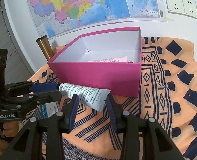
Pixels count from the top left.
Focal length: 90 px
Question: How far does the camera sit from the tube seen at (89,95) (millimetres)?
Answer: approx. 131mm

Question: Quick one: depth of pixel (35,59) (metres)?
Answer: approx. 1.022m

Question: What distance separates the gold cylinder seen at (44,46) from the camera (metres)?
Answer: approx. 0.483m

